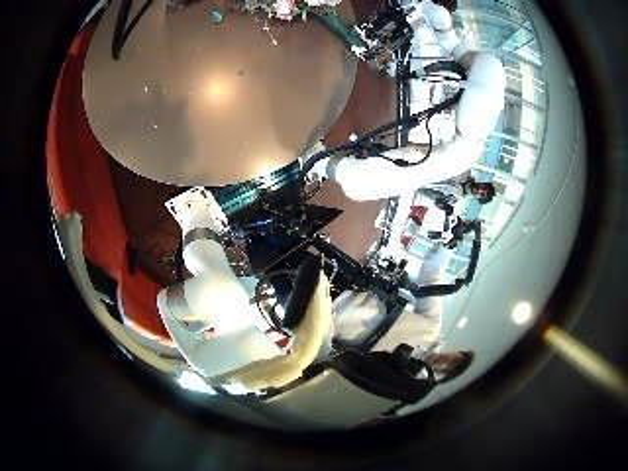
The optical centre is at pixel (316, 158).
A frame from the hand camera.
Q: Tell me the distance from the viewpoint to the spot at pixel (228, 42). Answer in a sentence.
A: That's 9.4 inches.
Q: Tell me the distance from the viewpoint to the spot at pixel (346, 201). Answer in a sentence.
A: That's 88.6 inches.
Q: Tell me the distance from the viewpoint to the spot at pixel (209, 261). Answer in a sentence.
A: That's 7.1 inches.
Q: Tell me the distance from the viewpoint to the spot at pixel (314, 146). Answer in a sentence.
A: That's 22.7 inches.
